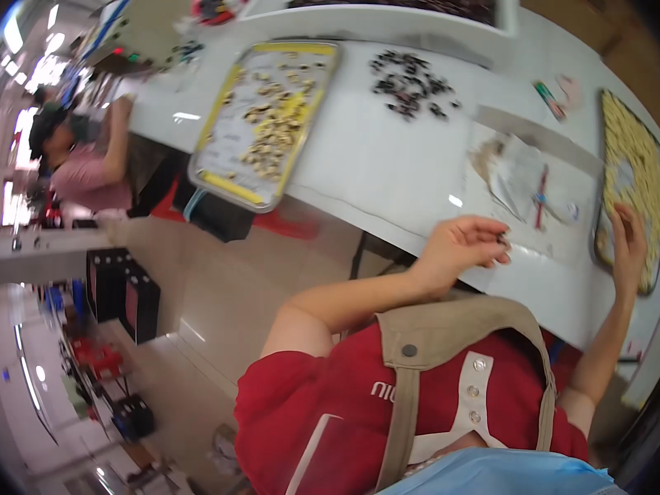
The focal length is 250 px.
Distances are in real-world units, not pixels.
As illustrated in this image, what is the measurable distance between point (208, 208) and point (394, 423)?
0.792 metres

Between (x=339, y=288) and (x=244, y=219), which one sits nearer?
(x=339, y=288)

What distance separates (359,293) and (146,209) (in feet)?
3.675

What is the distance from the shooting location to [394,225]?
36.2 centimetres

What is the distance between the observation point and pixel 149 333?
176.1cm

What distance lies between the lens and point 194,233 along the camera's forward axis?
5.319 feet

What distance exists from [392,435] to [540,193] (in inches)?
14.30

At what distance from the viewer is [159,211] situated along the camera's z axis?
3.198ft

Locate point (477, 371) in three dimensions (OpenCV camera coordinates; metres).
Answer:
(0.146, 0.122, 0.197)

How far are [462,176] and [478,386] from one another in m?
0.272

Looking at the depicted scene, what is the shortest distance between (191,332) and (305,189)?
2.143 meters

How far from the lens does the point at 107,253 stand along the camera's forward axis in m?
1.774

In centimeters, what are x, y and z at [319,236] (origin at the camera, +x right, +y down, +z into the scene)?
(-5.2, -5.4, 122.4)

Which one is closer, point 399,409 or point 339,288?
point 399,409

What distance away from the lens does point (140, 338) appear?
1689mm

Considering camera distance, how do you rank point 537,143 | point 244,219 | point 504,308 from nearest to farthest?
point 504,308 → point 537,143 → point 244,219

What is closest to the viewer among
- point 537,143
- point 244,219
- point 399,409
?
point 399,409

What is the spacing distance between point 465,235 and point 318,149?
256 mm

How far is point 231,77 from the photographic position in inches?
17.10

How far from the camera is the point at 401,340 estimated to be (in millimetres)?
215

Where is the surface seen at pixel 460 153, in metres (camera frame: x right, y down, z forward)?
(0.190, -0.136, 0.314)

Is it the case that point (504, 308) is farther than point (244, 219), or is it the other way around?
point (244, 219)

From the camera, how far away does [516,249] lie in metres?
0.293
